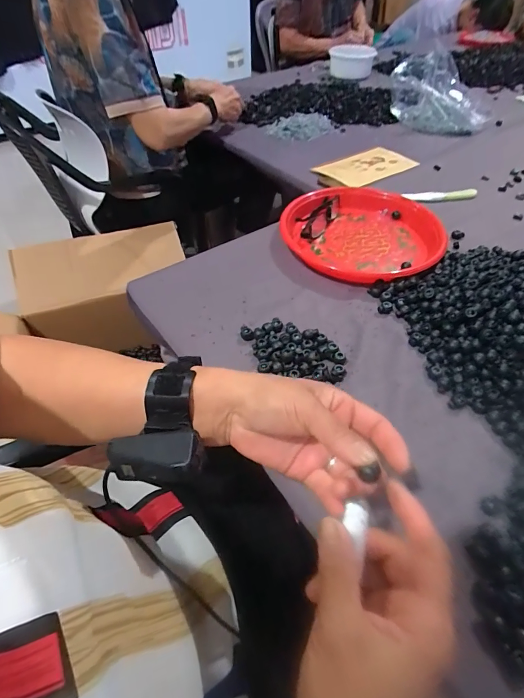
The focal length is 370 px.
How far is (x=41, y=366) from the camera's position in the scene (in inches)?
11.61

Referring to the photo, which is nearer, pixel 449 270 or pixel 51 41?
pixel 449 270

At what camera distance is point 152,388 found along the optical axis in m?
0.287

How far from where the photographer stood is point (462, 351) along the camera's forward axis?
1.423 ft

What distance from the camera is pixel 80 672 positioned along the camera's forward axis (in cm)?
16.7

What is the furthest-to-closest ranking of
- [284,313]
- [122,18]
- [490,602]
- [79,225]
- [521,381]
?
1. [79,225]
2. [122,18]
3. [284,313]
4. [521,381]
5. [490,602]

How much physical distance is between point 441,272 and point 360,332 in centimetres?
15.6

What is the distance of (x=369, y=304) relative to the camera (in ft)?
1.683

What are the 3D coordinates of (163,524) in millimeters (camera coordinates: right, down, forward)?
(-98, 174, 369)

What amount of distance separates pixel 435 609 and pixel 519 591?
0.147 meters

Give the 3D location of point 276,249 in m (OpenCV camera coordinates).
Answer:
(0.024, -0.161, 0.597)

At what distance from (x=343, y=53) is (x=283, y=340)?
1505 mm

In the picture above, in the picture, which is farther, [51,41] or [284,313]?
[51,41]

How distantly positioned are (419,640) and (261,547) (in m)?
0.271

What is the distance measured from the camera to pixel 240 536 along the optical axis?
0.432 m

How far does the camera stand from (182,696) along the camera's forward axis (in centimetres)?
23.8

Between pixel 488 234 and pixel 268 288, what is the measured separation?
408mm

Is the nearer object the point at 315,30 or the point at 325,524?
the point at 325,524

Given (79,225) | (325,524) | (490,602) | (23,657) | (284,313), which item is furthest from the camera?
(79,225)

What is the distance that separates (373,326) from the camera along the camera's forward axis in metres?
0.490

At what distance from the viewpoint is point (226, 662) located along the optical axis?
0.299 metres

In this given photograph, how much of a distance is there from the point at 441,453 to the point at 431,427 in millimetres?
29

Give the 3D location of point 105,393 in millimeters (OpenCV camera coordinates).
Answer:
(-125, 36, 297)
